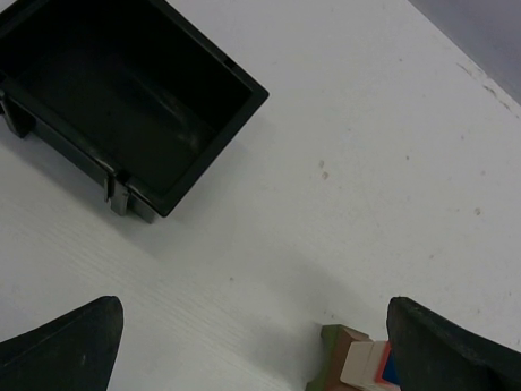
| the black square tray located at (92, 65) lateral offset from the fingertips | Left: 0.134 meters |
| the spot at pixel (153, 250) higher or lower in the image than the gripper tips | Higher |
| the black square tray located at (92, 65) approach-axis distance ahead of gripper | 0.263 meters |
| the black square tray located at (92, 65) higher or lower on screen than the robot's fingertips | Higher |
